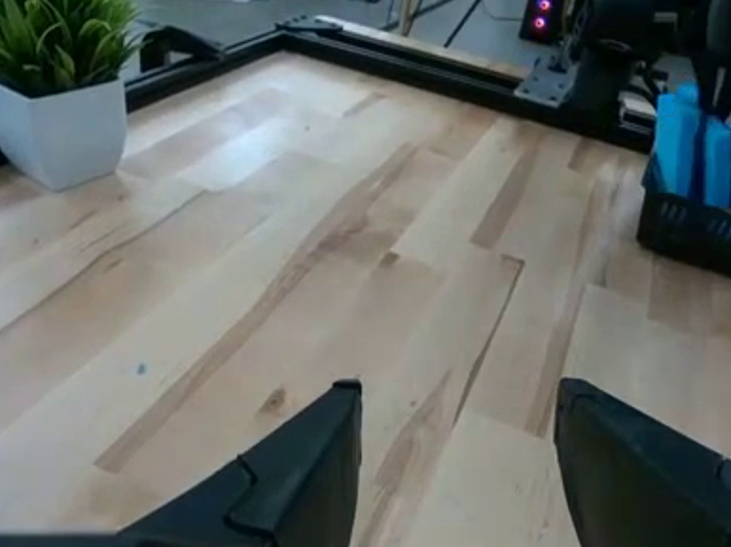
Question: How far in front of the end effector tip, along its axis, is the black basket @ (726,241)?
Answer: 0.336 meters

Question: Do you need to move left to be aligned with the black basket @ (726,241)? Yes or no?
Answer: no

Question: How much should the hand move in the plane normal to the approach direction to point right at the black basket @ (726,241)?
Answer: 0.219 meters right, then 0.058 meters down

